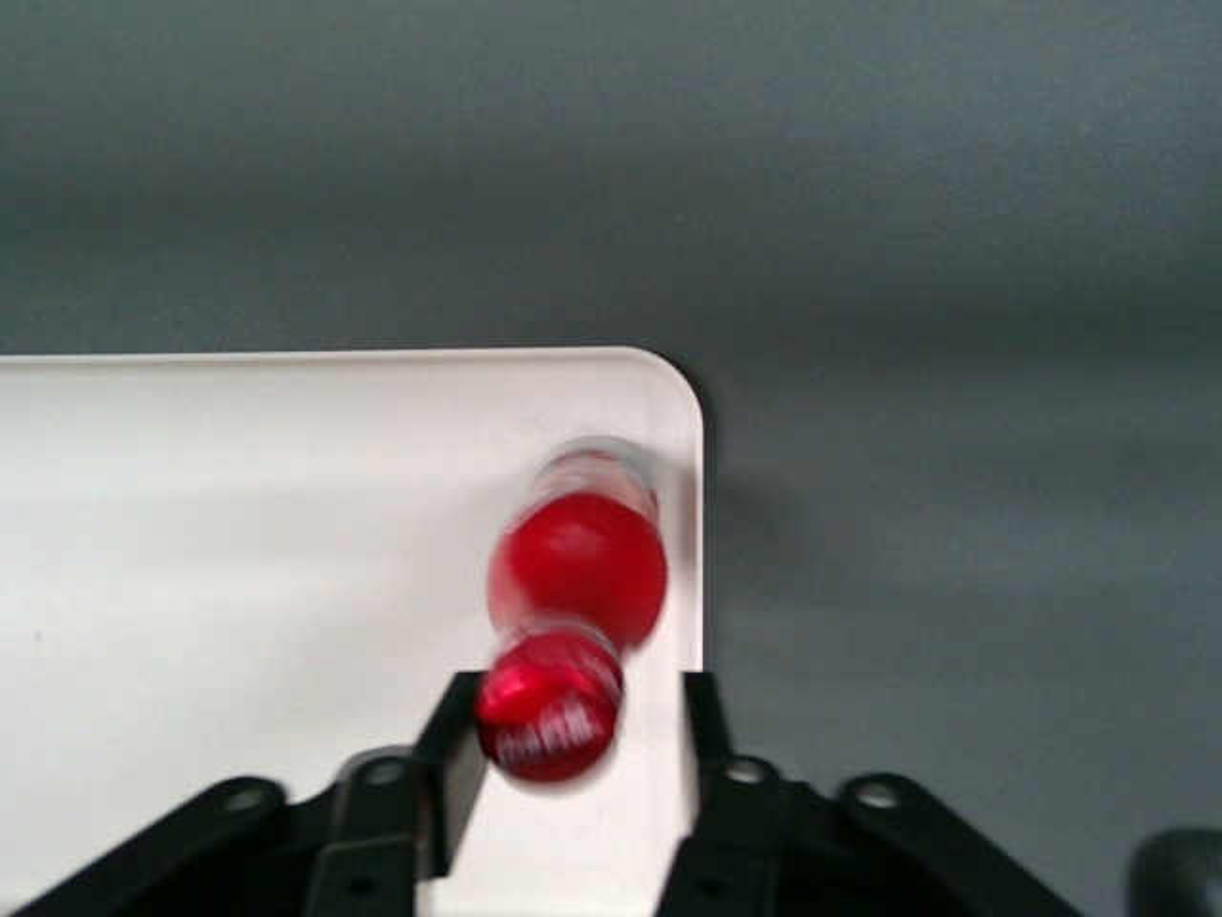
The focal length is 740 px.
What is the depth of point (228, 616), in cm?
32.6
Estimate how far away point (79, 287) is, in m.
0.315
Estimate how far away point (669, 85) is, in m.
0.297
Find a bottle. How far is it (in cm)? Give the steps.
Pixel: (573, 574)
Endpoints: (487, 602), (658, 618)
Size in the image = √((658 - 487)² + (618 - 602)²) = 172 px
True size ≈ 4.4 cm
Distance = focal length · true size / size in the image = 740 · 4.4 / 172 = 18.9 cm
